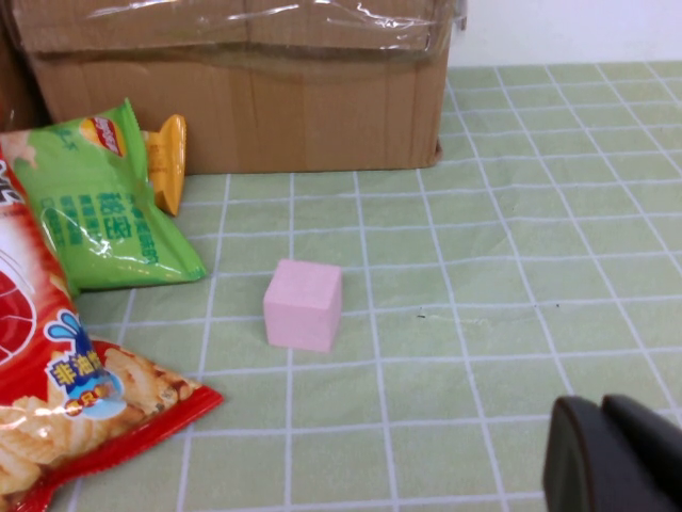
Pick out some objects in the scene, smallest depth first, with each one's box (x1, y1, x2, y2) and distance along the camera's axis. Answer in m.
- red snack bag: [0, 156, 223, 512], 0.281 m
- pink cube: [263, 259, 342, 352], 0.349 m
- green snack bag: [0, 100, 207, 291], 0.383 m
- cardboard box: [13, 0, 455, 173], 0.451 m
- orange snack bag: [143, 115, 186, 217], 0.457 m

